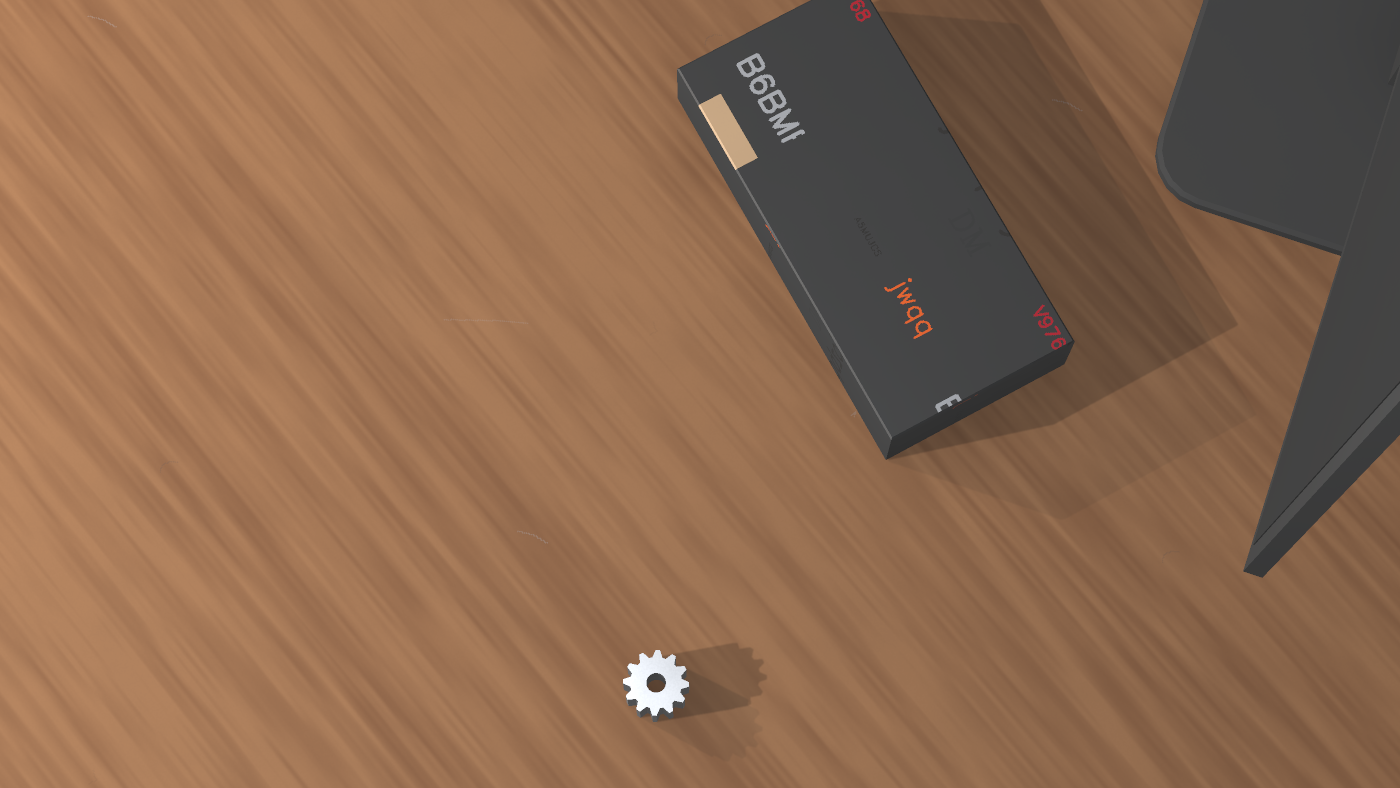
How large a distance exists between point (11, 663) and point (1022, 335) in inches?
18.24

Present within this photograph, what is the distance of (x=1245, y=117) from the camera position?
139.4cm

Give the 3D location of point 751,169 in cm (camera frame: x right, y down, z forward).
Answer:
(2.3, -9.9, 135.5)

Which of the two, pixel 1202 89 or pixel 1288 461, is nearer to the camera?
pixel 1288 461

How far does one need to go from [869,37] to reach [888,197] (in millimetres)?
75

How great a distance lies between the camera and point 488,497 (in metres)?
1.361

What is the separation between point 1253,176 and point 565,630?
14.60 inches

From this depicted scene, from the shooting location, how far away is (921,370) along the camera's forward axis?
4.374 ft

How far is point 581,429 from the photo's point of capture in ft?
4.489

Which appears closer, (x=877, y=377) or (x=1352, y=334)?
(x=1352, y=334)

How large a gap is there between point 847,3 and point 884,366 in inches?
6.62

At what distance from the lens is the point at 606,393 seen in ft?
4.502

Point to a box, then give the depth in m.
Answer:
(873, 219), 1.350 m

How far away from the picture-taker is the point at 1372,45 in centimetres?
140.2

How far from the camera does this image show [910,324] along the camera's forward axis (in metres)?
1.338

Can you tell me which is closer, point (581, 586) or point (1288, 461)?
point (1288, 461)

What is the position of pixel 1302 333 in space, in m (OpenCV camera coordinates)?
(0.270, -0.027, 1.379)

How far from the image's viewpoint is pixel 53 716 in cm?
133.7
